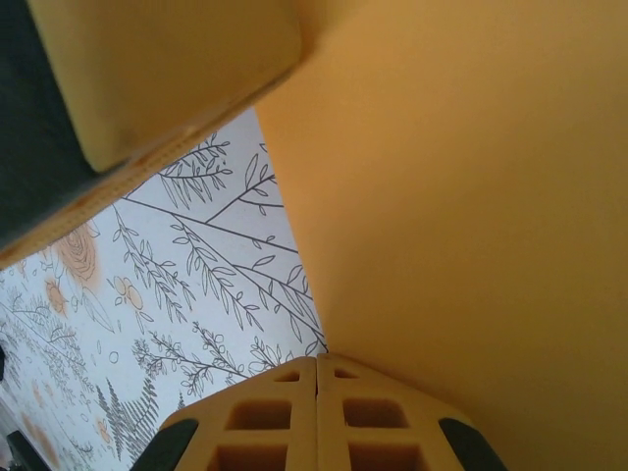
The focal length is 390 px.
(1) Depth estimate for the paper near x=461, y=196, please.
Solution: 62mm
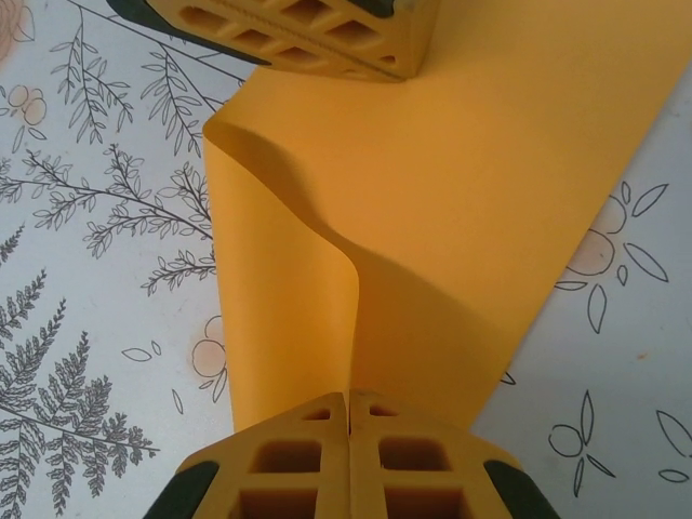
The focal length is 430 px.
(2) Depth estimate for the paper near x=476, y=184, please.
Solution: 100mm
